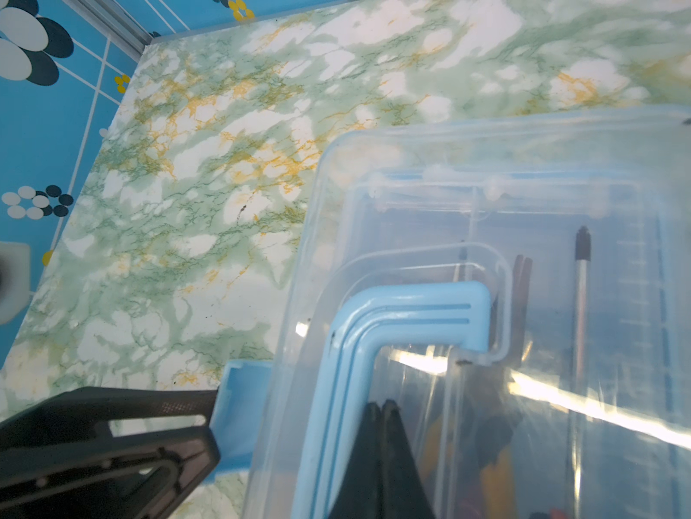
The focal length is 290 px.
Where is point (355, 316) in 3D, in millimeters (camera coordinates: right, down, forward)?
(4, 19, 104)

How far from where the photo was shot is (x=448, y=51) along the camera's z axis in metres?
0.263

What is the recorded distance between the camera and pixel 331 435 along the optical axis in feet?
0.321

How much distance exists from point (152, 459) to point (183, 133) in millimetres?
388

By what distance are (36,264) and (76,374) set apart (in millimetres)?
255

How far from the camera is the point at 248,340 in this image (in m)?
0.276

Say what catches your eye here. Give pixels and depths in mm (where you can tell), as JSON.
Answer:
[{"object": "screwdriver", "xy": [581, 292]}, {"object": "lid", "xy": [566, 180]}, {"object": "blue handle", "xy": [410, 315], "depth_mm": 96}]

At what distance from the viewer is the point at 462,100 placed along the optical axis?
0.799 feet

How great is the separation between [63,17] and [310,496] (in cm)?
70.7

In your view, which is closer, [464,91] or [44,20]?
[464,91]

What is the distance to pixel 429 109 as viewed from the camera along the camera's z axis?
255 millimetres

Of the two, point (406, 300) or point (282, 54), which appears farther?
point (282, 54)

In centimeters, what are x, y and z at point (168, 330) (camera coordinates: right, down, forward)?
(-18.0, 6.8, 32.2)

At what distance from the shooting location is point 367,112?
284mm

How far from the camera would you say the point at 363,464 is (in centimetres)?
6.8

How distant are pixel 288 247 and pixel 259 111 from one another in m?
0.176

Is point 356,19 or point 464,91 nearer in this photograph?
point 464,91

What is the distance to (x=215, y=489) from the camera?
9.94 inches
